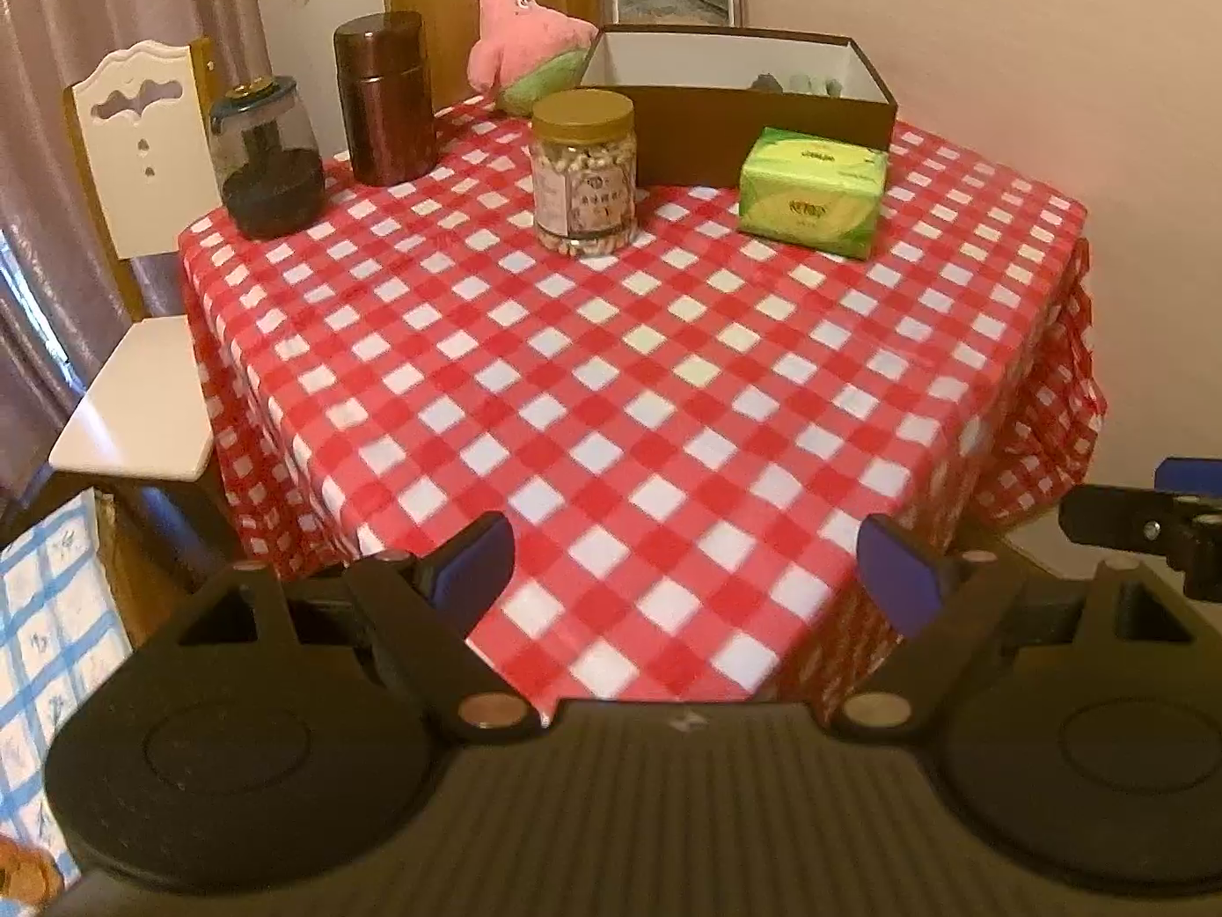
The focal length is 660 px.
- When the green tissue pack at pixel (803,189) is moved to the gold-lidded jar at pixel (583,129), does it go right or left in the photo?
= left
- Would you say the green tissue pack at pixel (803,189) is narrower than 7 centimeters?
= no
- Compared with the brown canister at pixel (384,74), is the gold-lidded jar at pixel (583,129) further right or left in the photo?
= right
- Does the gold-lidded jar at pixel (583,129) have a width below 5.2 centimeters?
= no
